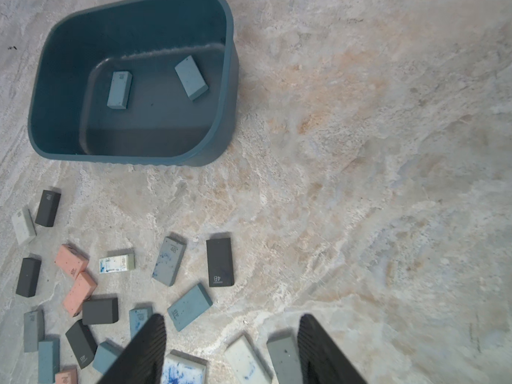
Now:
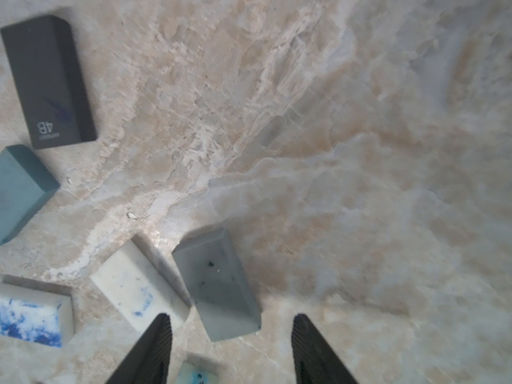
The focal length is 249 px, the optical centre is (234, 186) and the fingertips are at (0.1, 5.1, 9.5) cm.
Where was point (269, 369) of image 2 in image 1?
out of view
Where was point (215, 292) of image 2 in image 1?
[287, 368]
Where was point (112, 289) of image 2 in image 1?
[234, 361]
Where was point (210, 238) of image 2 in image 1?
[284, 338]
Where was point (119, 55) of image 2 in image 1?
[248, 251]
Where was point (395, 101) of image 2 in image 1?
[364, 282]
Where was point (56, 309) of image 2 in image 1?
[201, 371]
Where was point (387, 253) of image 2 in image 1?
[373, 356]
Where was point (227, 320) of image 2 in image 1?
out of view
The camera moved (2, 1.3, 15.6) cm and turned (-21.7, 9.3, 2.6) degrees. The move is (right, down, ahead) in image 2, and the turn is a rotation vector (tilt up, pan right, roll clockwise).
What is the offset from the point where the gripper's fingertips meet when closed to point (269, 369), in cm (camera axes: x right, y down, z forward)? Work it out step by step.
In image 1: out of view, so can't triangulate
Depth: about 12.4 cm
Right of the camera: about 1.8 cm
Down from the camera: about 8.5 cm
Offset = (right, down, depth) - fingertips = (1.8, 8.5, 12.4) - (0.1, 5.1, 9.5) = (1.7, 3.4, 2.9) cm
Is that point where the fingertips would close? no
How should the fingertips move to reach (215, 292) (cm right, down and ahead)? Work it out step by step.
In image 1: (287, 368)
Lens distortion: small, but non-square pixels can throw off triangulation
Depth: about 10.8 cm
Right of the camera: about -0.8 cm
Down from the camera: about 4.3 cm
Offset = (right, down, depth) - fingertips = (-0.8, 4.3, 10.8) - (0.1, 5.1, 9.5) = (-0.9, -0.8, 1.3) cm
Is that point where the fingertips would close? maybe
